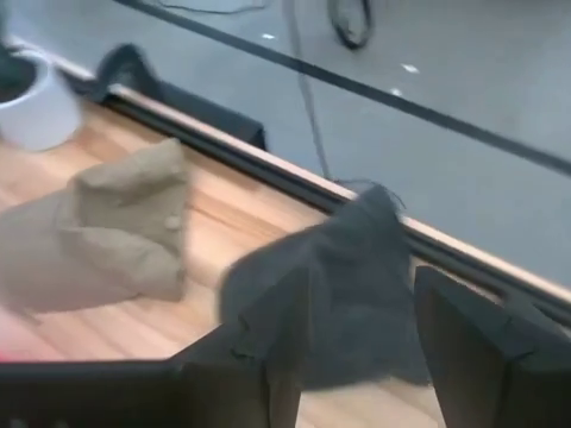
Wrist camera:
In the camera's view, which way, right or left, should the stitched brim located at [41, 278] be pushed to move it toward the gripper?
Right
After a top-bottom mirror of this image, would the hat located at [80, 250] sit in the left or right half?
Left
